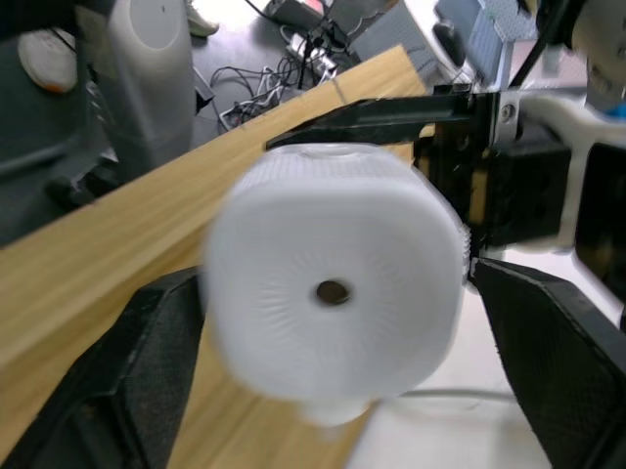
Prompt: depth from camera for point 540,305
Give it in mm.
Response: 75 mm.

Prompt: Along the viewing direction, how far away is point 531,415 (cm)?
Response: 7.7 cm.

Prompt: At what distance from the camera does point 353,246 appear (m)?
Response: 0.079 m.

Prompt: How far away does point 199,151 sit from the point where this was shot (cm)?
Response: 31.7 cm.

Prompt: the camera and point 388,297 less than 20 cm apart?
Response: Yes.

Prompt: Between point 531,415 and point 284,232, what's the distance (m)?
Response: 0.063 m.

